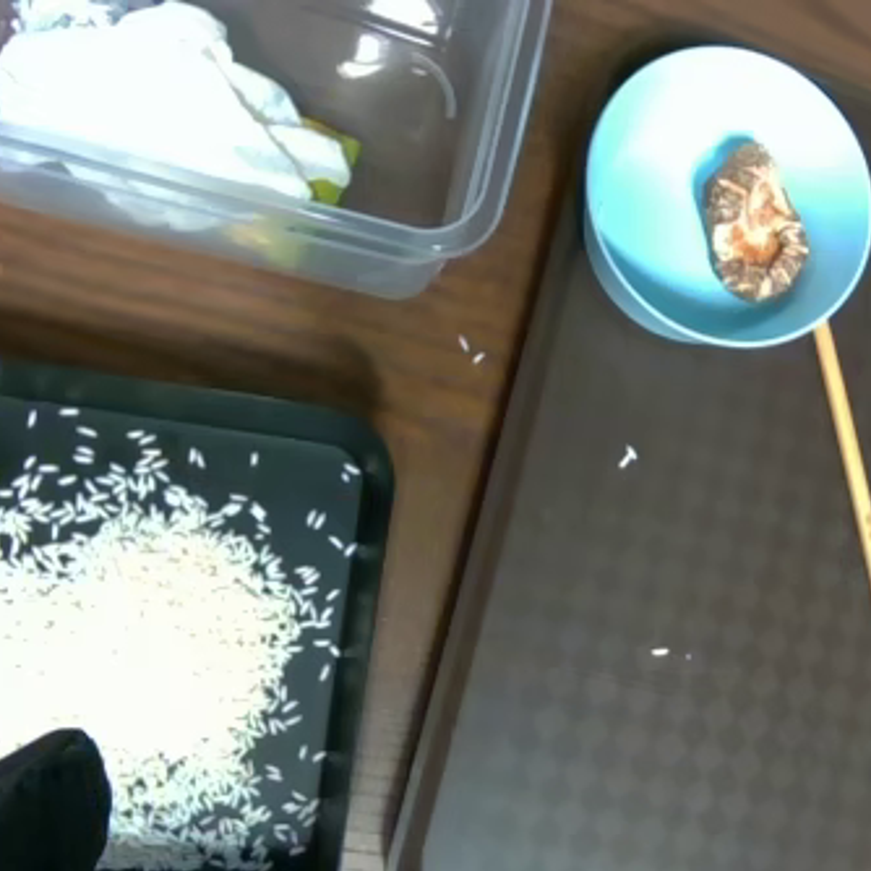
**Closer to the gripper's fingertips: the white tissue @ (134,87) or the small light-blue bowl @ (715,95)?**
The white tissue.

**Left or right: which way does the white tissue travel to reach the brown tray @ (655,794) in this shot?**
Right.

**Gripper should avoid the brown tray @ (655,794). Up or down in the image?**
Up.

